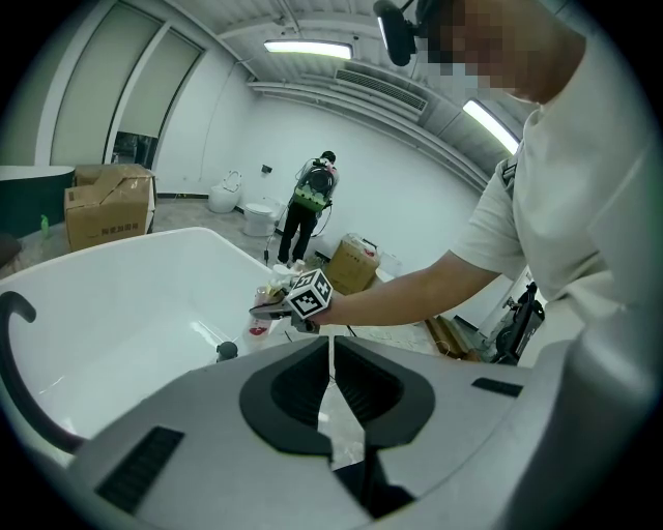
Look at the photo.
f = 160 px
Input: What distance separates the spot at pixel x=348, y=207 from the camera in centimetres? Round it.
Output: 241
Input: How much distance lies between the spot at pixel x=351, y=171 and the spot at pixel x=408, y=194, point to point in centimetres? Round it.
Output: 96
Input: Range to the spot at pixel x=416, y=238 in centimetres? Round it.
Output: 236
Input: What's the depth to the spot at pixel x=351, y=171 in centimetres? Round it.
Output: 224
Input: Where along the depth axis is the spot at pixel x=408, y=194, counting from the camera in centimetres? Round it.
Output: 219
